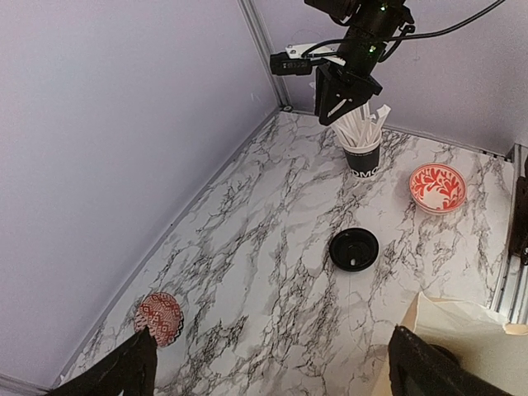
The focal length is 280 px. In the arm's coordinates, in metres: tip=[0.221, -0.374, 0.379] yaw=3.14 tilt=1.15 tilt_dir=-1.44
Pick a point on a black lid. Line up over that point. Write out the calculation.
Black lid: at (355, 247)
Where the gripper would land: (343, 383)
Offset right in the image ≈ 0.052 m
Offset up in the image ≈ 0.235 m
Image right, in the arm's axes = (cos(yaw), sin(yaw)) = (cos(3.14), sin(3.14)) = (-1.000, 0.002)
Image up, in the arm's axes = (-sin(yaw), cos(yaw)) = (-0.002, -1.000)
Move = offset right × image right + offset up × image up = 0.052 × (-1.000, 0.002) + 0.235 × (-0.002, -1.000) = (-0.052, -0.235) m
New position = tip + move = (0.221, -0.374) + (-0.052, -0.235) = (0.169, -0.609) m
Length of the move = √((-0.052)² + (-0.235)²) = 0.241 m
Lined up before moving (within 0.02 m)? 0.241 ≥ 0.02, so no
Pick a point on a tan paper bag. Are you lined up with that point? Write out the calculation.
Tan paper bag: at (490, 346)
Where the gripper would land: (343, 383)
Offset right in the image ≈ 0.165 m
Offset up in the image ≈ -0.007 m, after correcting for the viewing angle (in raw pixels, the point is above the landing spot)
Image right, in the arm's axes = (cos(yaw), sin(yaw)) = (cos(3.14), sin(3.14)) = (-1.000, 0.002)
Image up, in the arm's axes = (-sin(yaw), cos(yaw)) = (-0.002, -1.000)
Move = offset right × image right + offset up × image up = 0.165 × (-1.000, 0.002) + (-0.007) × (-0.002, -1.000) = (-0.165, 0.007) m
New position = tip + move = (0.221, -0.374) + (-0.165, 0.007) = (0.056, -0.367) m
Length of the move = √((-0.165)² + 0.007²) = 0.165 m
Lined up (within 0.02 m)? 0.165 ≥ 0.02, so no
